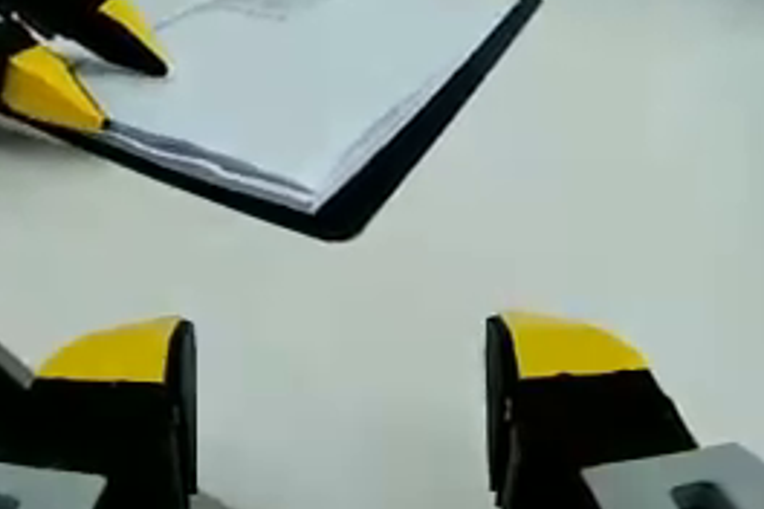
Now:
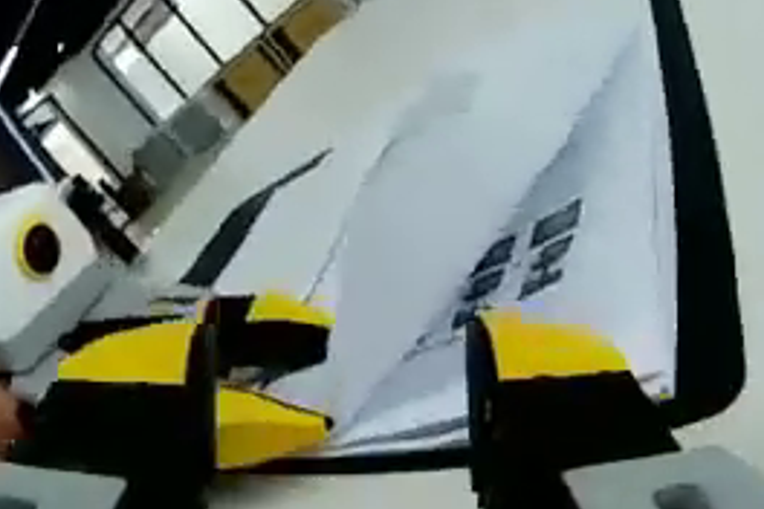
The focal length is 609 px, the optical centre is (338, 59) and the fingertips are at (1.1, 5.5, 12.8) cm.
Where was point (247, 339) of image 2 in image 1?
[89, 23]
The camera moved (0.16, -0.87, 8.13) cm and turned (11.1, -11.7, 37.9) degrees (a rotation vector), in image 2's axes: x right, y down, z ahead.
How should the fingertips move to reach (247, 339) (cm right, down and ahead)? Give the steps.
Same point in image 1: (89, 23)
Lens distortion: too large to triangulate
Estimated depth ~ 23.6 cm
Right of the camera ~ -3.9 cm
Down from the camera ~ 11.9 cm
From the fingertips = (right, down, depth) - fingertips = (-3.9, 11.9, 23.6) - (1.1, 5.5, 12.8) = (-5.0, 6.4, 10.8) cm
Would the fingertips close on that exact spot? no
